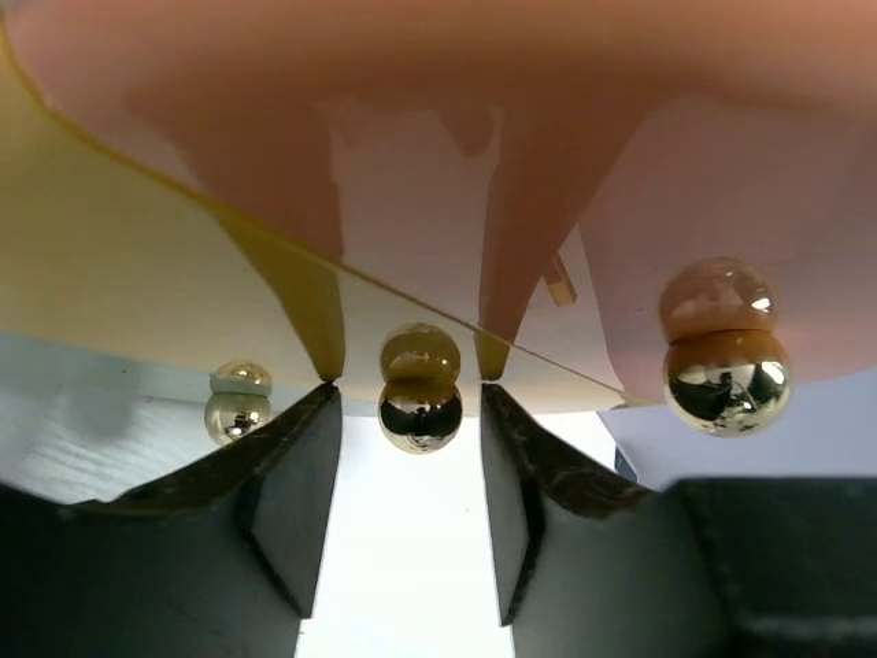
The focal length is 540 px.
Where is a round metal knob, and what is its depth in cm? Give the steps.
Location: (418, 410)
Edges: (378, 417), (461, 417)
Size in the image = 461 - 378 = 83 px
Real size ≈ 2.2 cm
Distance = focal length × real size / size in the image = 540 × 2.2 / 83 = 14.3 cm
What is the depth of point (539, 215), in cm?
8.1
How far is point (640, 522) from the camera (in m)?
0.042
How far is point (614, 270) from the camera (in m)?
0.097
